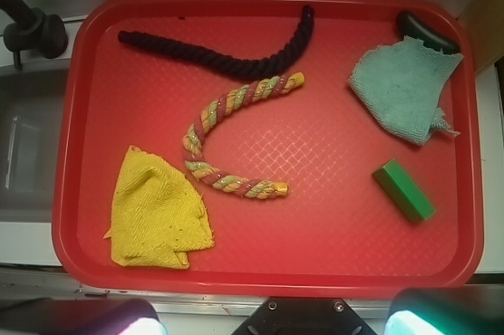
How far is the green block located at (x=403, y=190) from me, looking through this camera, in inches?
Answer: approximately 10.1 inches
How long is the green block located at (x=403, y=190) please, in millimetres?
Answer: approximately 60 millimetres
